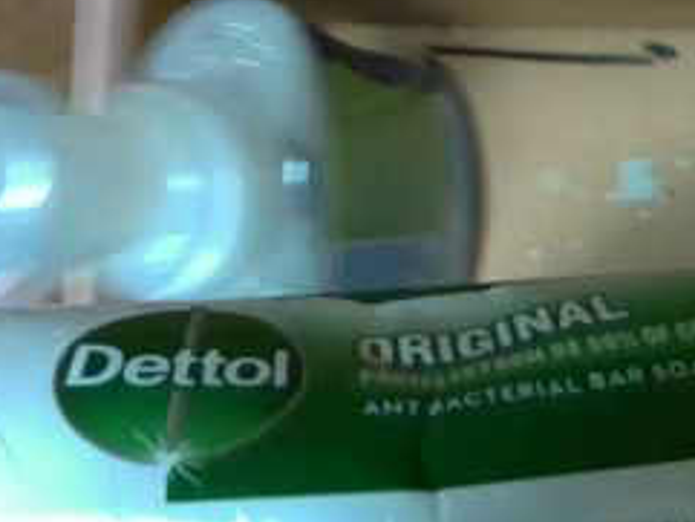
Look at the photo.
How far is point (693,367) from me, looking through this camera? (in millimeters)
About 62 millimeters.
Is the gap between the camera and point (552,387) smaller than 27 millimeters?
no
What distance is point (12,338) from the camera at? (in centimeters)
Estimated at 6.8 centimeters.
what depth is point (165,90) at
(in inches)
Around 6.9 inches.
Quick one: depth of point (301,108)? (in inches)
The camera is 7.6 inches from point (301,108).
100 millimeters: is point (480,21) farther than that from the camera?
yes
